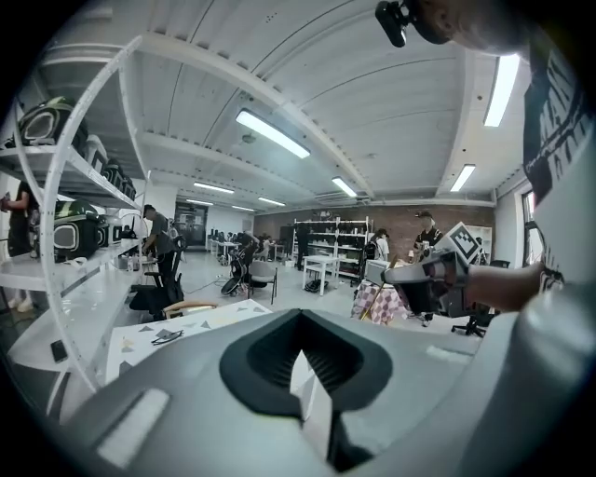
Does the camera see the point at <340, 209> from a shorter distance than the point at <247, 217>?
yes
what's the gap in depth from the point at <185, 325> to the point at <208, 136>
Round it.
about 1.4 meters
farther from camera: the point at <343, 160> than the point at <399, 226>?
no
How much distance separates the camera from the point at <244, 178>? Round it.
about 3.9 meters
